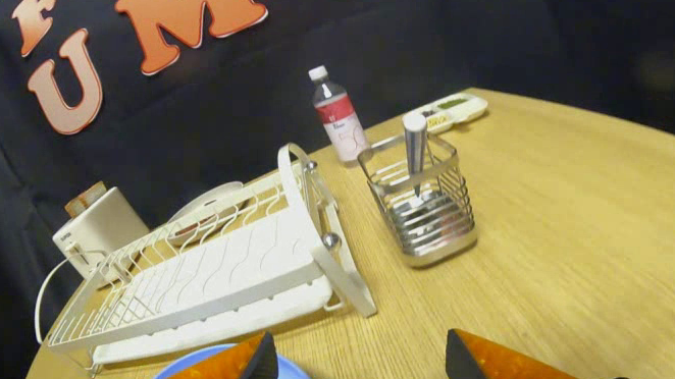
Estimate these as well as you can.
[request] Which is more close to camera, the small bottle located at (338,116) or the table located at (612,230)?
[reply] the table
[request] If you measured from the camera, would the spot at (315,145) or the white dish rack located at (213,271) be closer?
[reply] the white dish rack located at (213,271)
[request] Tell me the distance from the camera to the spot at (307,149).
[reply] 81.6 centimetres
[request] Is the separation between the spot at (194,155) and the camera under 100 centimetres?
[reply] yes
[request] Give the 3D distance separating the table located at (612,230) and the spot at (307,149).
[reply] 70.6 centimetres
[request] Please compute the straight-line distance between the white dish rack located at (213,271) and the small bottle located at (338,116).
[reply] 31.4 centimetres
[request] What's the z-distance of the spot at (552,221) from the camera?
[reply] 22.6 centimetres
[request] How far into the scene is the spot at (533,89), counting from the camera?
[reply] 75.1 centimetres
